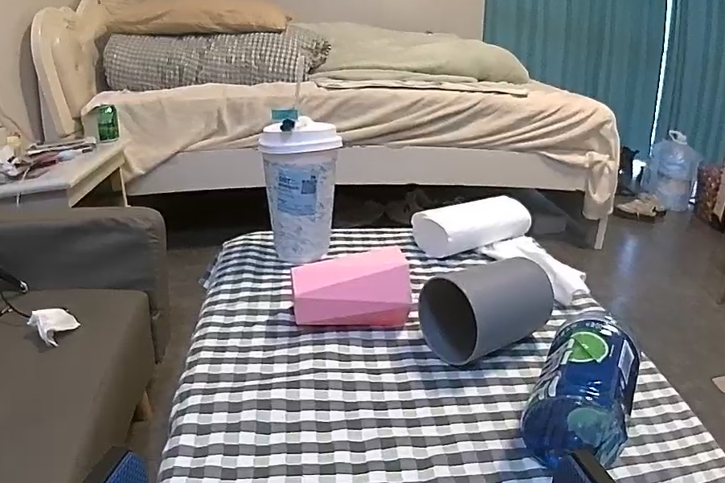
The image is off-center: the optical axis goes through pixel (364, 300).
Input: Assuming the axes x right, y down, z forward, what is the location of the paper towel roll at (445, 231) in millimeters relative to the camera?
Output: [104, -88, 531]
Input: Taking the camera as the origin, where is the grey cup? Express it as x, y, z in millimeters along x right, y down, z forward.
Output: [91, 0, 348]
